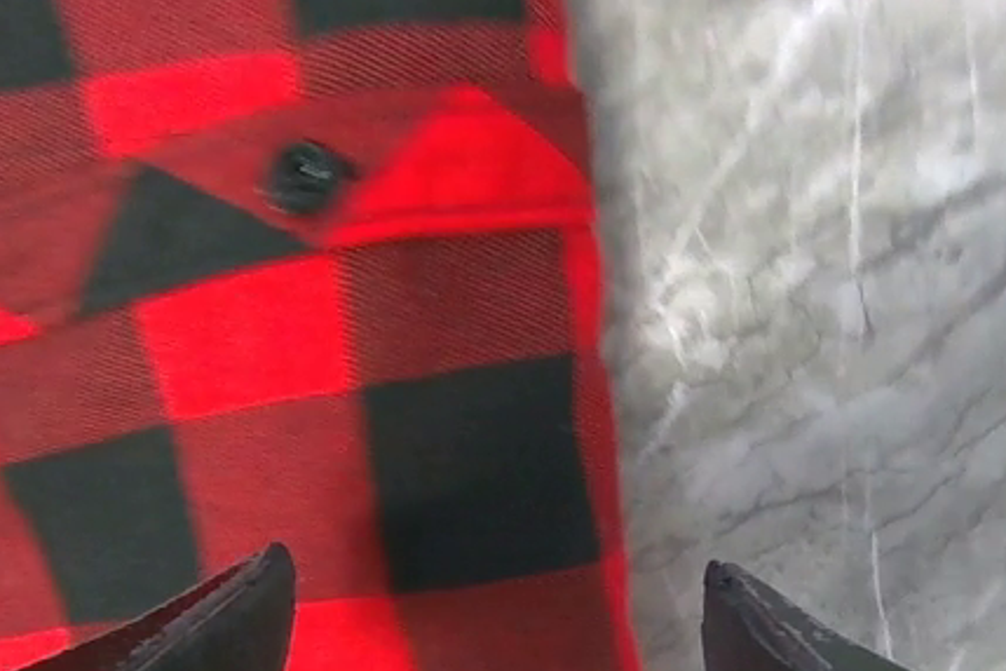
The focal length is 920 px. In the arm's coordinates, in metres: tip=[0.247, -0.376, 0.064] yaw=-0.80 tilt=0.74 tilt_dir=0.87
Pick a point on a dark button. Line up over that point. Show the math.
Dark button: pixel (308, 174)
Going straight down, the gripper lands at: (509, 549)
Gap right in the picture ≈ -0.033 m
Gap up in the picture ≈ 0.065 m
Picture right, in the arm's axes = (cos(yaw), sin(yaw)) = (cos(-0.80), sin(-0.80)) = (0.697, -0.717)
Picture up, in the arm's axes = (-sin(yaw), cos(yaw)) = (0.717, 0.697)
Move = gap right · picture right + gap up · picture up = -0.033 · (0.697, -0.717) + 0.065 · (0.717, 0.697) = (0.024, 0.069) m
Goal = tip + move = (0.247, -0.376) + (0.024, 0.069) = (0.271, -0.307) m
Length of the move = √(0.024² + 0.069²) = 0.073 m
Lined up before the move (within 0.02 m)? 0.073 ≥ 0.02, so no
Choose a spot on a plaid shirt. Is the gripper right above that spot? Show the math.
Plaid shirt: pixel (193, 249)
Going straight down, the gripper lands at: (509, 549)
Gap right in the picture ≈ -0.055 m
Gap up in the picture ≈ 0.053 m
Picture right, in the arm's axes = (cos(yaw), sin(yaw)) = (cos(-0.80), sin(-0.80)) = (0.697, -0.717)
Picture up, in the arm's axes = (-sin(yaw), cos(yaw)) = (0.717, 0.697)
Move = gap right · picture right + gap up · picture up = -0.055 · (0.697, -0.717) + 0.053 · (0.717, 0.697) = (0.000, 0.076) m
Goal = tip + move = (0.247, -0.376) + (0.000, 0.076) = (0.247, -0.300) m
Length of the move = √(0.000² + 0.076²) = 0.076 m
Lined up (within 0.02 m)? 0.076 ≥ 0.02, so no
